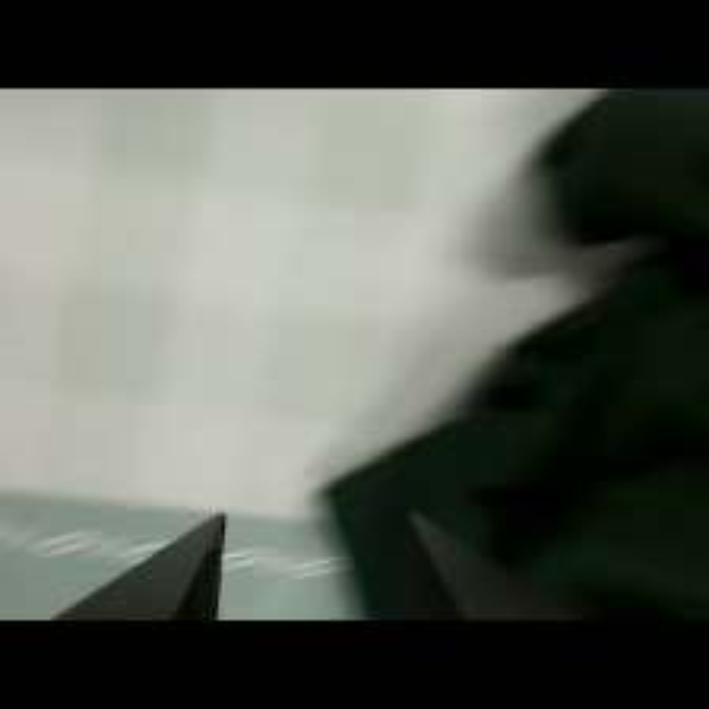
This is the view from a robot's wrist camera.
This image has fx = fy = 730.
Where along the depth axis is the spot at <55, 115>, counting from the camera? 11.0 inches
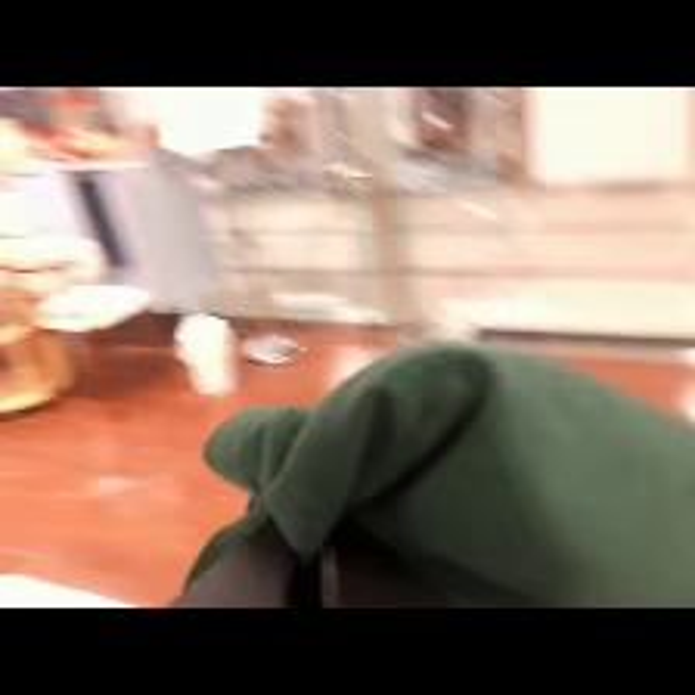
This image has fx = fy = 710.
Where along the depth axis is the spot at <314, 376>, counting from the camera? 56.4 inches
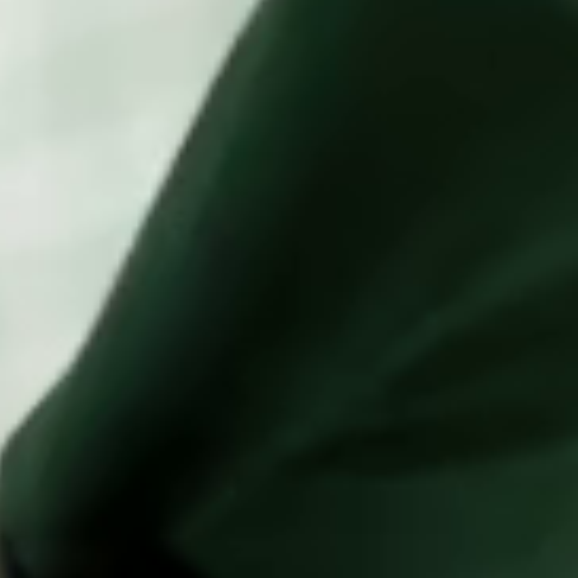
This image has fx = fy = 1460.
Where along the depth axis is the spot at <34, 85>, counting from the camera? 24.1 inches
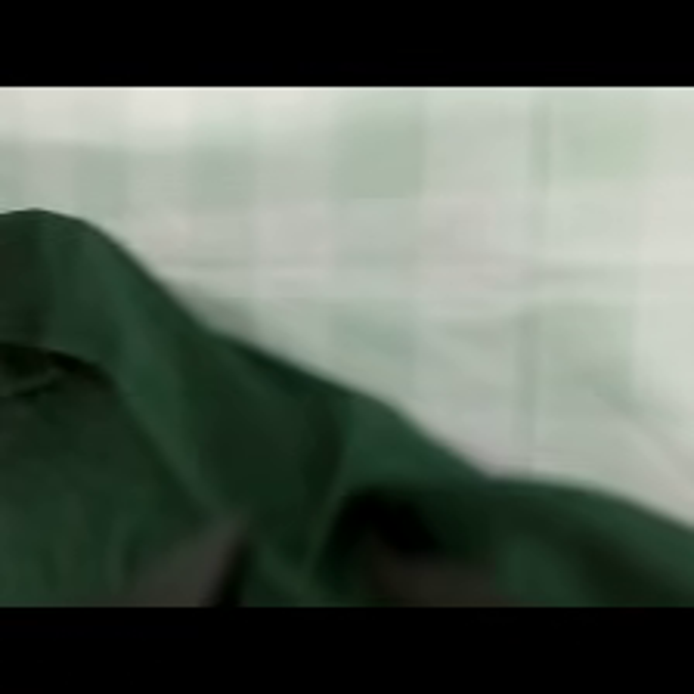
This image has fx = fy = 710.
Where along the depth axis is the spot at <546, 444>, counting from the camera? 10.3 inches
